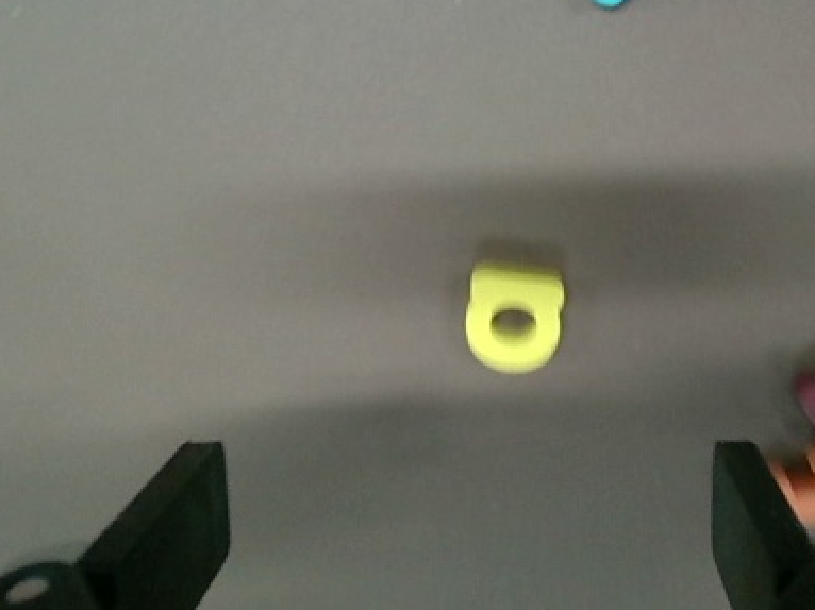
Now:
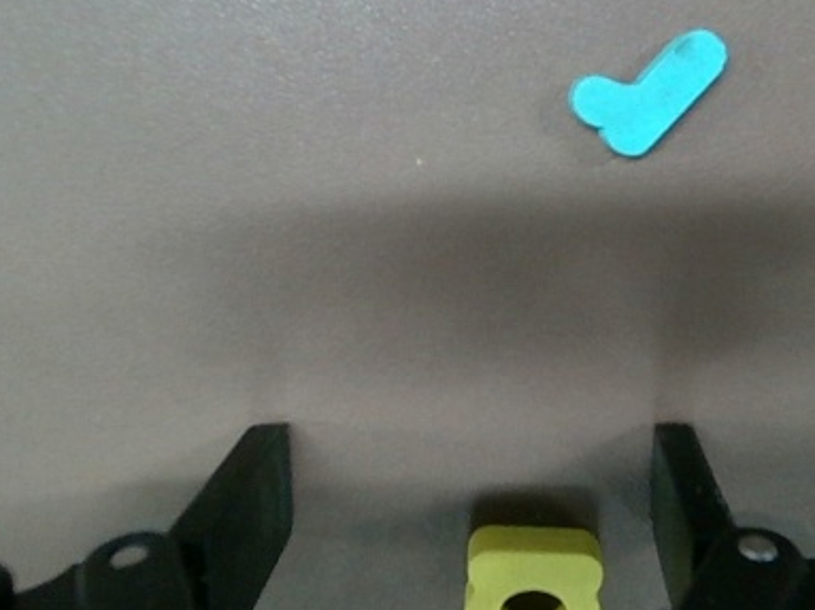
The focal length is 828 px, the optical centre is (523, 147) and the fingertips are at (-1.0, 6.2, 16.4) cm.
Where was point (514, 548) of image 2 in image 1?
[503, 272]
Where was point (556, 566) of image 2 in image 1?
[531, 290]
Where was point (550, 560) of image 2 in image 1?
[527, 285]
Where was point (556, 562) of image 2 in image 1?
[532, 287]
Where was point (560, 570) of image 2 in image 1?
[534, 293]
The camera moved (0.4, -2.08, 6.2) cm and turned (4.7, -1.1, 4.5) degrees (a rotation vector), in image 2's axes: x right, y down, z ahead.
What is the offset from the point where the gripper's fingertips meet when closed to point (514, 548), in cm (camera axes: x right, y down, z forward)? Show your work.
Match in image 1: (503, 272)
Lens distortion: small
Without the rotation = (503, 272) rotated by (-4.7, 1.1, -4.5) degrees = (531, 343)
Disparity in y = 343 - 548 = -205 px
Pixels from centre = 343 - 147 = 196 px
Depth = (focal length * move down - pixels from centre * move ahead) / disparity = (828 * (-2.08) - 196 * 6.2) / (-205) = (-1722.24 - 1215.2) / (-205) = -2937.44 / (-205) = 14.3 cm
Right of the camera = (x - centre x) * depth / focal length = (514 - 523) * 14.3 / 828 = -0.2 cm
Down from the camera = (y - centre y) * depth / focal length = (548 - 147) * 14.3 / 828 = 6.9 cm
From the fingertips = (right, down, depth) - fingertips = (-0.2, 6.9, 14.3) - (-1.0, 6.2, 16.4) = (0.8, 0.7, -2.1) cm
If I closed now, would that point be between the fingertips? yes
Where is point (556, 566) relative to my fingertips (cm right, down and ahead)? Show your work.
Match in image 1: (531, 290)
Lens distortion: small
Without the rotation = (531, 290) rotated by (-4.7, 1.1, -4.5) degrees = (561, 359)
Disparity in y = 359 - 566 = -207 px
Pixels from centre = 359 - 147 = 212 px
Depth = (focal length * move down - pixels from centre * move ahead) / disparity = (828 * (-2.08) - 212 * 6.2) / (-207) = (-1722.24 - 1314.4) / (-207) = -3036.64 / (-207) = 14.7 cm
Right of the camera = (x - centre x) * depth / focal length = (556 - 523) * 14.7 / 828 = 0.6 cm
Down from the camera = (y - centre y) * depth / focal length = (566 - 147) * 14.7 / 828 = 7.4 cm
From the fingertips = (right, down, depth) - fingertips = (0.6, 7.4, 14.7) - (-1.0, 6.2, 16.4) = (1.6, 1.2, -1.7) cm
If I closed now, would that point be between the fingertips? maybe
